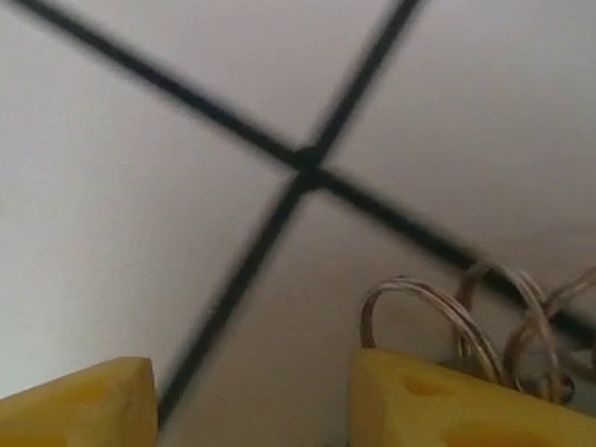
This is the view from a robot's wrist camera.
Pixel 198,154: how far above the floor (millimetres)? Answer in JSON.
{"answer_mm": 0}
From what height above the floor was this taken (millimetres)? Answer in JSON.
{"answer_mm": 102}
